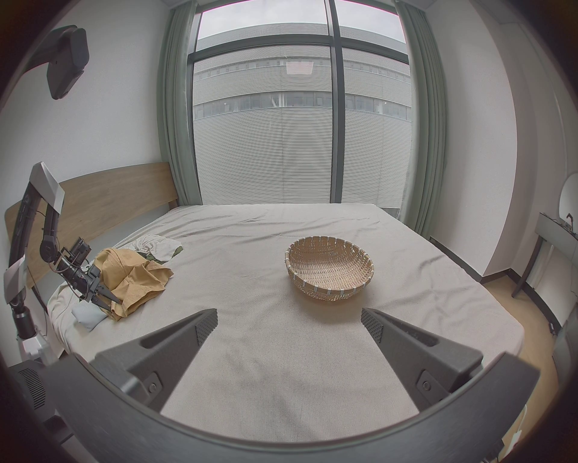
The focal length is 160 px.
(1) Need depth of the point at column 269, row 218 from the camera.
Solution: About 101.6 cm.
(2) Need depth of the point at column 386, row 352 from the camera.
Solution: About 6.2 cm.
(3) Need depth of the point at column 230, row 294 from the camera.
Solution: About 43.6 cm.
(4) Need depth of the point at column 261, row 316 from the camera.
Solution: About 36.3 cm.
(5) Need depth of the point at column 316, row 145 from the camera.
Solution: About 131.9 cm.
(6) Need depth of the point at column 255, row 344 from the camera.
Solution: About 29.3 cm.
